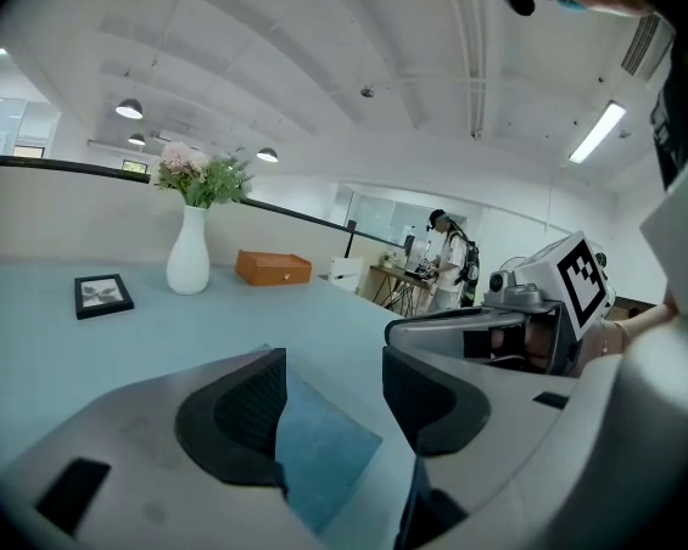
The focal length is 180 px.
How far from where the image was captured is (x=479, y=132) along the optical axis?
7.369 ft

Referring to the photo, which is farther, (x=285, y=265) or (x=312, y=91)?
(x=312, y=91)

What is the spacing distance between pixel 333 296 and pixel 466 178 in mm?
3546

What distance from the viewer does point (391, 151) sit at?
11.002ft

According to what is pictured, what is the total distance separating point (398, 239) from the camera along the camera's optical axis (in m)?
4.353

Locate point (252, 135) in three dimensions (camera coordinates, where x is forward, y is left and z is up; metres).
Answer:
(3.954, 2.531, 3.863)

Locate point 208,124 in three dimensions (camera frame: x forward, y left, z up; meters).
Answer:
(3.157, 3.479, 3.838)

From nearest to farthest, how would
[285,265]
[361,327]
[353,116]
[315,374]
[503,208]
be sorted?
[315,374], [361,327], [285,265], [503,208], [353,116]

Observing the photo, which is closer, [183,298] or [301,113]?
[183,298]

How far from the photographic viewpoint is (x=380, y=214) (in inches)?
180.26

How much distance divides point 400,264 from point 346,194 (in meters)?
3.300

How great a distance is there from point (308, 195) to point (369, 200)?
163.0 cm

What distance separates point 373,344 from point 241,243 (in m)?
0.589

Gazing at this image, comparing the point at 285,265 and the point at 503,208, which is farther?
the point at 503,208

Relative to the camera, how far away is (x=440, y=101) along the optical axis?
2.112 meters

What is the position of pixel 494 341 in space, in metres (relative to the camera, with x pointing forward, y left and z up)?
(0.106, -0.105, -0.048)

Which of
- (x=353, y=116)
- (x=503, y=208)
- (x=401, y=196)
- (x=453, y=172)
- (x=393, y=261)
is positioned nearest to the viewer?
(x=393, y=261)

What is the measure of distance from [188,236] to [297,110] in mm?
4740

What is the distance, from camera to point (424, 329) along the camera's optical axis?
132 millimetres

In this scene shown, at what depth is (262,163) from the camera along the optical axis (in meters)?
4.632

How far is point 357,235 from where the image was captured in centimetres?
140.5

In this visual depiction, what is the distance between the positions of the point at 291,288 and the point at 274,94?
4506 mm

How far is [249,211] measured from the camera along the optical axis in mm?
626
